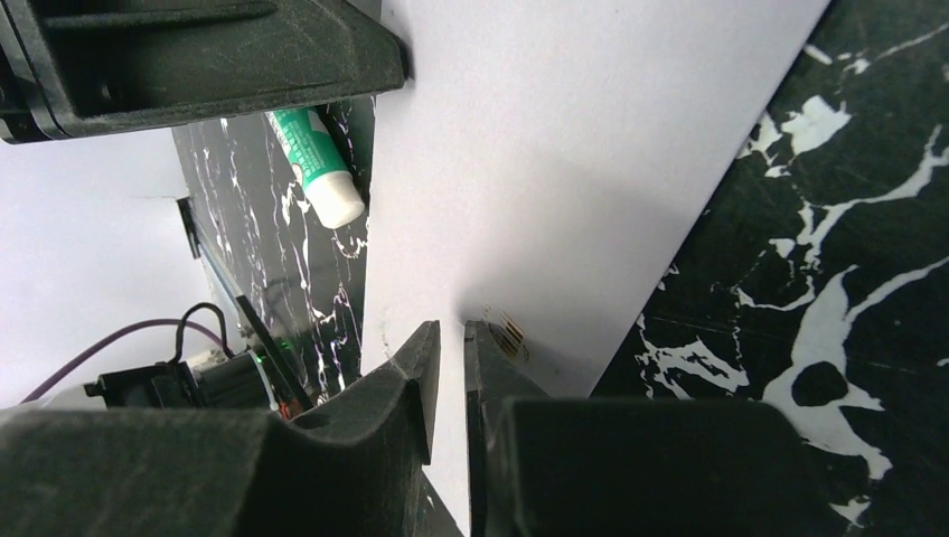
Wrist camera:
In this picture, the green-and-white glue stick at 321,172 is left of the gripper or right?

left

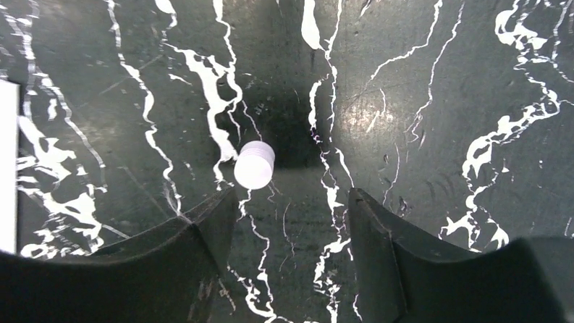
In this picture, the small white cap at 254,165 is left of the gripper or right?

left

